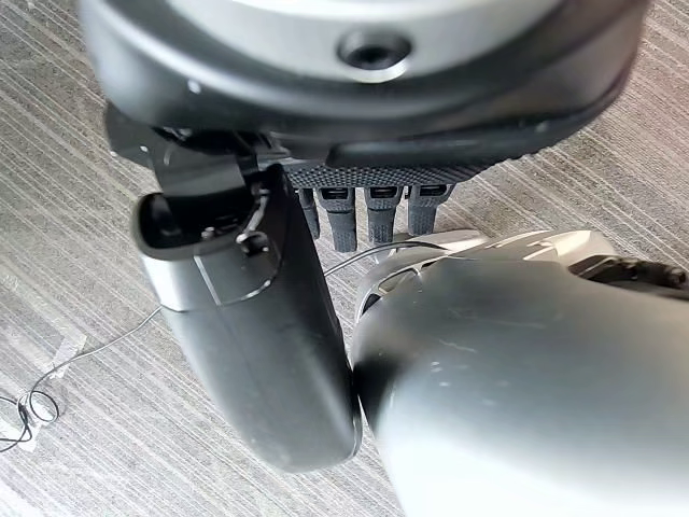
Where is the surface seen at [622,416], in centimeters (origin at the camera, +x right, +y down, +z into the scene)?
(4.2, 2.2, 4.9)

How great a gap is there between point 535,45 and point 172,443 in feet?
2.597

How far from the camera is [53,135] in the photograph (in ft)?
1.954

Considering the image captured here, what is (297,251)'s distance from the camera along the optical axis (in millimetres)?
72

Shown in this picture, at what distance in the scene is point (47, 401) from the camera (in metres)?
0.664

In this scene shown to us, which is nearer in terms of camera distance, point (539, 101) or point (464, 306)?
point (539, 101)

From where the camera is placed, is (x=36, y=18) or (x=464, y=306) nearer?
(x=464, y=306)

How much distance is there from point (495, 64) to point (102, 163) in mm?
728

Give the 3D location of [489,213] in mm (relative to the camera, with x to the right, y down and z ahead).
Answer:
(270, -105, 599)

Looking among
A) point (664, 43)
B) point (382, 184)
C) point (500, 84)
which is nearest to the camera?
point (500, 84)

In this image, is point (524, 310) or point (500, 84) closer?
point (500, 84)

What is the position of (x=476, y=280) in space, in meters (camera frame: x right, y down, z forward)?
(0.054, 0.004, 0.132)

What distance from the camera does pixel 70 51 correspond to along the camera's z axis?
577 millimetres

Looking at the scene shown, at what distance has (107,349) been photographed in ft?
2.084

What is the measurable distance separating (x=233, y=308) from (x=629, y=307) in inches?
3.09

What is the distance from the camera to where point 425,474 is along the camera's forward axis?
90 millimetres

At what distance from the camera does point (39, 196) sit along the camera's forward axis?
612 millimetres

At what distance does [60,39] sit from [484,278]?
836 millimetres

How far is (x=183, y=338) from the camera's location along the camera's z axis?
70mm

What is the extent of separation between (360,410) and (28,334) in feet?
2.780

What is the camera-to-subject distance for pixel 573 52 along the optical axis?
0.050m

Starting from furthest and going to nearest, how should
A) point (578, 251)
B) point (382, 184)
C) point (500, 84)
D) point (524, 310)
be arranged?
1. point (578, 251)
2. point (382, 184)
3. point (524, 310)
4. point (500, 84)

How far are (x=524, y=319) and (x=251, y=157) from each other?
0.067 m
